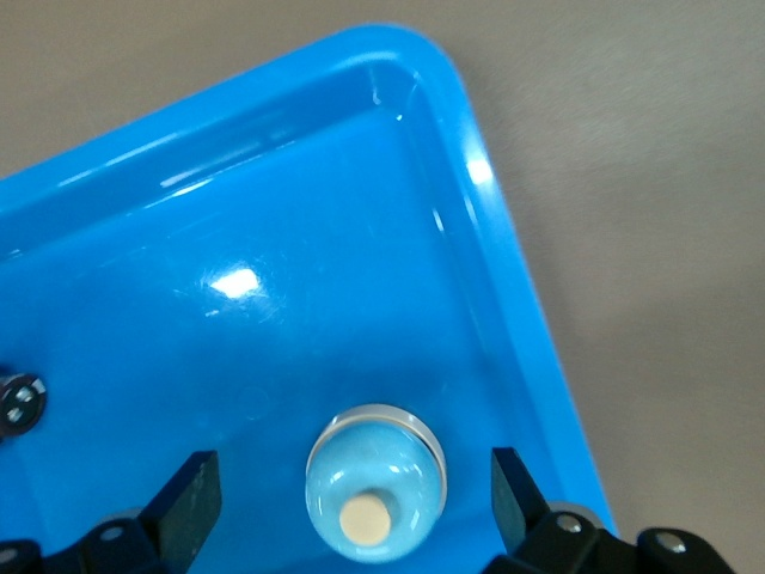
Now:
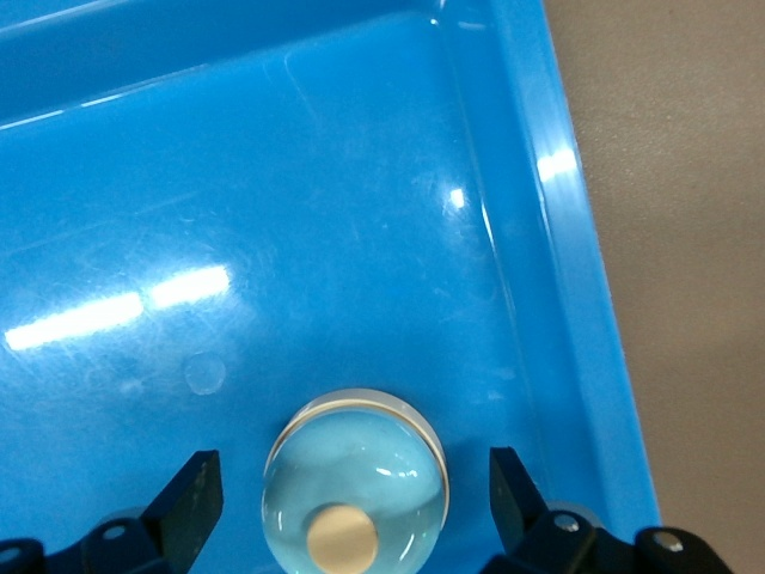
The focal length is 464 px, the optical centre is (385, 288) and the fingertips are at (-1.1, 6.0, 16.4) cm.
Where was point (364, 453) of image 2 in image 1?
[377, 455]
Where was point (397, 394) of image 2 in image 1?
[402, 406]
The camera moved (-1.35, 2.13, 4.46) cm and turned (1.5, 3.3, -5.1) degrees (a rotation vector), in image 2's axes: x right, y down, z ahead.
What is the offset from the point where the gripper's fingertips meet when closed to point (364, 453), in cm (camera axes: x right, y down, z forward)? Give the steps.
Match in image 1: (377, 455)
Lens distortion: small
Corrected for the turn = (377, 455) rotated by (-1.5, -3.3, 5.1) degrees = (334, 467)
Disparity in x = 334 − 364 = -30 px
Pixels from centre = 334 − 385 = -51 px
Depth = (focal length × move right − pixels from centre × move ahead) ÷ disparity = (464 × (-1.35) − (-51) × 4.46) ÷ (-30) = (-626.4 − (-227.46)) ÷ (-30) = -398.94 ÷ (-30) = 13.3 cm
Right of the camera = (x − centre x) × depth ÷ focal length = (364 − 385) × 13.3 ÷ 464 = -0.6 cm
Down from the camera = (y − centre y) × depth ÷ focal length = (453 − 288) × 13.3 ÷ 464 = 4.7 cm
From the fingertips = (right, down, depth) − fingertips = (-0.6, 4.7, 13.3) − (-1.1, 6.0, 16.4) = (0.5, -1.3, -3.1) cm
Would closing now pinch that exact spot? maybe
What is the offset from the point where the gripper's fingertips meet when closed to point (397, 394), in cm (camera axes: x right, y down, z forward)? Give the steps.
Match in image 1: (402, 406)
Lens distortion: small
Corrected for the turn = (402, 406) rotated by (-1.5, -3.3, 5.1) degrees = (364, 419)
Disparity in x = 364 − 397 = -33 px
Pixels from centre = 364 − 385 = -21 px
Depth = (focal length × move right − pixels from centre × move ahead) ÷ disparity = (464 × (-1.35) − (-21) × 4.46) ÷ (-33) = (-626.4 − (-93.66)) ÷ (-33) = -532.74 ÷ (-33) = 16.1 cm
Right of the camera = (x − centre x) × depth ÷ focal length = (397 − 385) × 16.1 ÷ 464 = 0.4 cm
Down from the camera = (y − centre y) × depth ÷ focal length = (394 − 288) × 16.1 ÷ 464 = 3.7 cm
From the fingertips = (right, down, depth) − fingertips = (0.4, 3.7, 16.1) − (-1.1, 6.0, 16.4) = (1.5, -2.3, -0.3) cm
Would closing now pinch that exact spot? no
